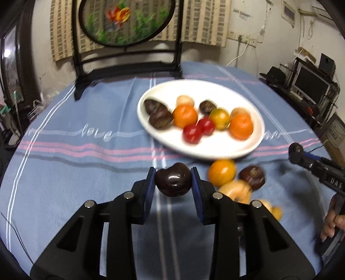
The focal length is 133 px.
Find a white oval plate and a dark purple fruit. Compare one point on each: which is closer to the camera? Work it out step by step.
White oval plate: at (163, 140), depth: about 17.6 cm
Dark purple fruit: at (173, 182), depth: about 10.4 cm
Depths: 10.4 < 17.6
Closer: dark purple fruit
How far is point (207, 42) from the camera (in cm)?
74.4
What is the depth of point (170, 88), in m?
0.316
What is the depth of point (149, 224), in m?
0.127
